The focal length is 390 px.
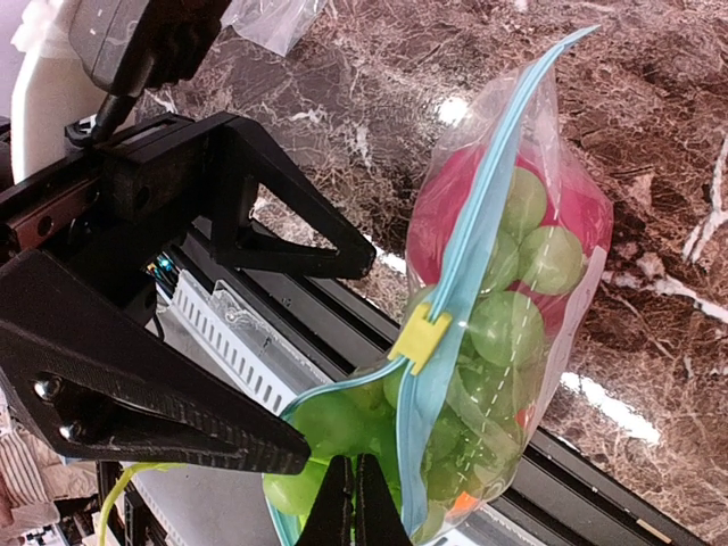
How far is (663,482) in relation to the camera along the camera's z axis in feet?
0.443

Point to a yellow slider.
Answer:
(421, 337)

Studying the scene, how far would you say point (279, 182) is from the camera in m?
0.141

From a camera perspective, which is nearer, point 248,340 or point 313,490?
point 313,490

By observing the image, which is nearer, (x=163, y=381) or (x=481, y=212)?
(x=163, y=381)

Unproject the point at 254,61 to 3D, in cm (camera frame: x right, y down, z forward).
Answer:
(-7.7, -16.6, 26.8)

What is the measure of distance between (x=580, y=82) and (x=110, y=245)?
8.26 inches

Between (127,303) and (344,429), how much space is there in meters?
0.084

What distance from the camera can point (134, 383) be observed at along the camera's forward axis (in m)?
0.065

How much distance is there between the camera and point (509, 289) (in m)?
0.102

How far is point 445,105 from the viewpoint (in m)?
0.191

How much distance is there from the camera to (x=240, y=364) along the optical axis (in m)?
0.294

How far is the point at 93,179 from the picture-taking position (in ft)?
0.320

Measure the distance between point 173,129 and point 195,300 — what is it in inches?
8.79

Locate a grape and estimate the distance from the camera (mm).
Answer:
(330, 420), 106 mm

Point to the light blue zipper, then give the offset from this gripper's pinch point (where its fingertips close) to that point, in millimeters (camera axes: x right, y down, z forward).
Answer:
[478,216], offset (29, -66, -5)

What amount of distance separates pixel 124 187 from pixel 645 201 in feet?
0.669

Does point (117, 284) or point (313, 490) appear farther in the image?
point (117, 284)

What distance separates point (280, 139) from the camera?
0.257 meters

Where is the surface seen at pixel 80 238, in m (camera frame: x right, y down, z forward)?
(-0.086, -0.011, 0.101)
